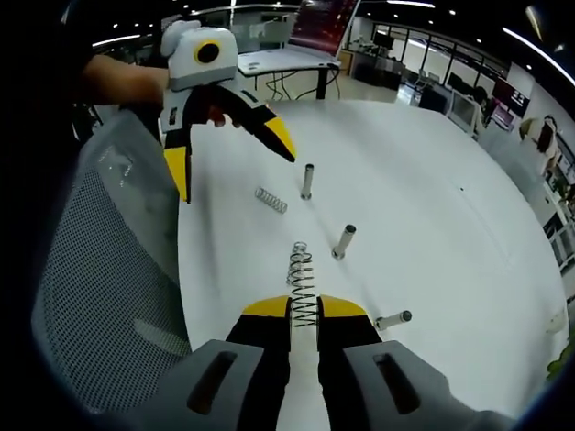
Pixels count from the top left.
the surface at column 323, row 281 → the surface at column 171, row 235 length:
22.6cm
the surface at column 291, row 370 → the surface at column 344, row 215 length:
21.5cm
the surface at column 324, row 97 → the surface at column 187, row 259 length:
72.0cm
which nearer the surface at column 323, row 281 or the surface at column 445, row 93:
the surface at column 323, row 281
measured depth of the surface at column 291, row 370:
15.0cm
